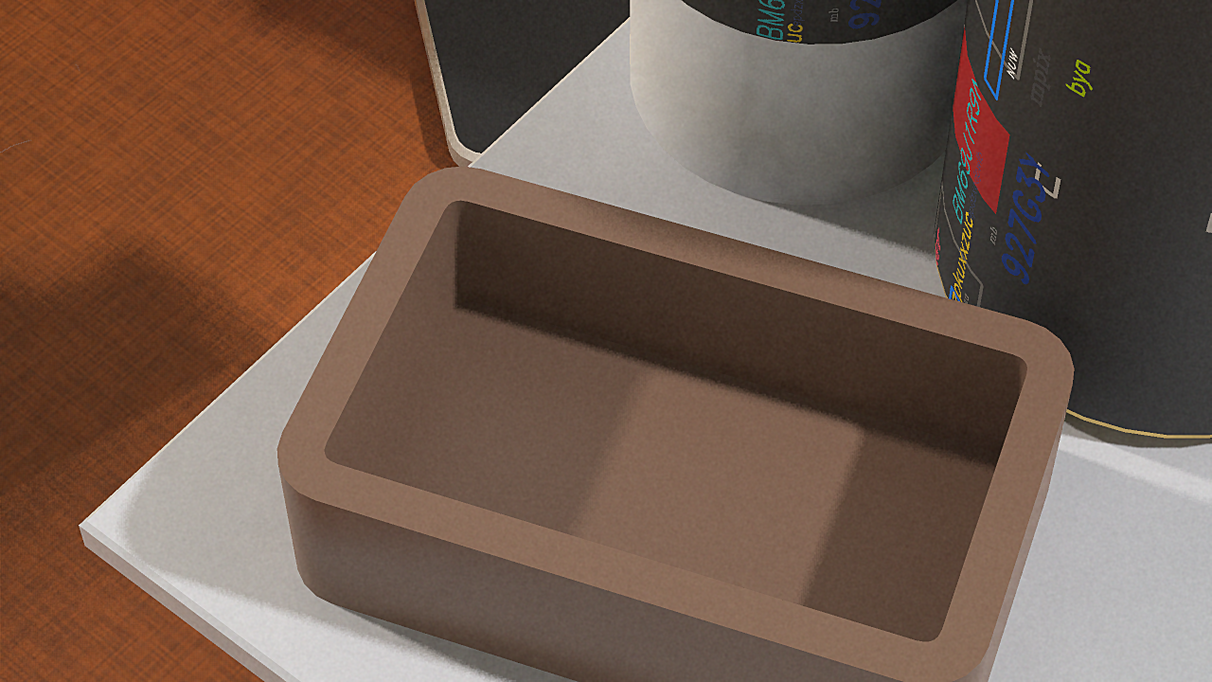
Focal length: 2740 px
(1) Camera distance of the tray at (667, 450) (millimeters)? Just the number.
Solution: 428
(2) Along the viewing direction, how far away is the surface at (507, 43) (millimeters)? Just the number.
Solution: 713
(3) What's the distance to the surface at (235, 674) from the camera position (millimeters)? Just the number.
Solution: 614
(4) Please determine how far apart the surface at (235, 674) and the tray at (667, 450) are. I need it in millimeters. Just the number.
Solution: 216
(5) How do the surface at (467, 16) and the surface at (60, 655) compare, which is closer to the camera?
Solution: surface at (60, 655)
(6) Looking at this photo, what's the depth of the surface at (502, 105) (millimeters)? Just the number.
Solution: 701
